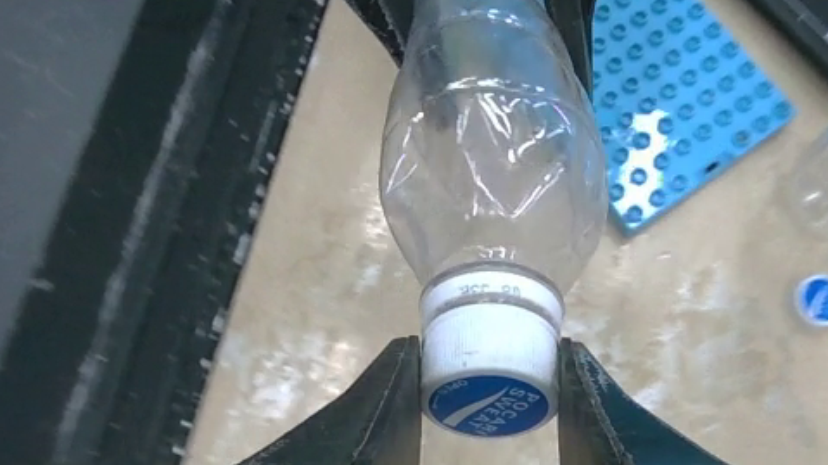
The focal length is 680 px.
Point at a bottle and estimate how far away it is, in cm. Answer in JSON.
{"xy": [493, 165], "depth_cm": 15.5}
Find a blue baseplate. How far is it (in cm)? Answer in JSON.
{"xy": [685, 104], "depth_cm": 39.5}
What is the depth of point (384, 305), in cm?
38.7
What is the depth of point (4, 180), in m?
0.392
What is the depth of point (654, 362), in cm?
38.3
